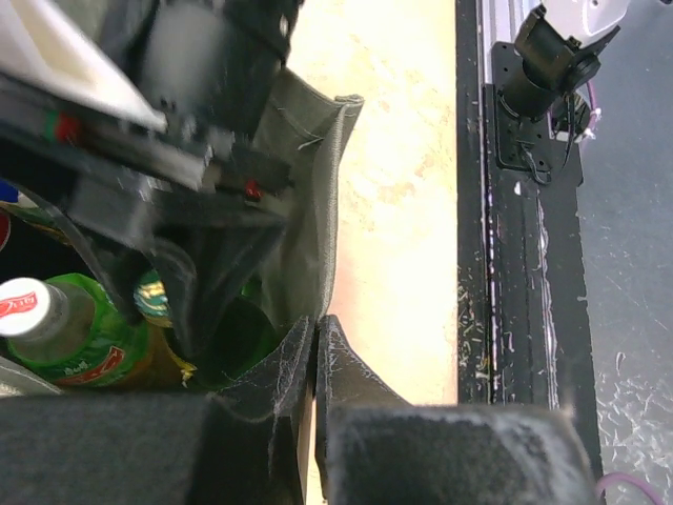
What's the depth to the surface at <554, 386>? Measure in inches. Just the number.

16.9

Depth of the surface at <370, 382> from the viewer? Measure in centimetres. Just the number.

8.5

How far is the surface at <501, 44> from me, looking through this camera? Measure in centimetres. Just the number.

57.3

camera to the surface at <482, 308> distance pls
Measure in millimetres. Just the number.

471

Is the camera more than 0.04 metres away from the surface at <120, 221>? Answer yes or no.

Yes

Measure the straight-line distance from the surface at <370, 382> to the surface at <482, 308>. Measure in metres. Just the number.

0.417

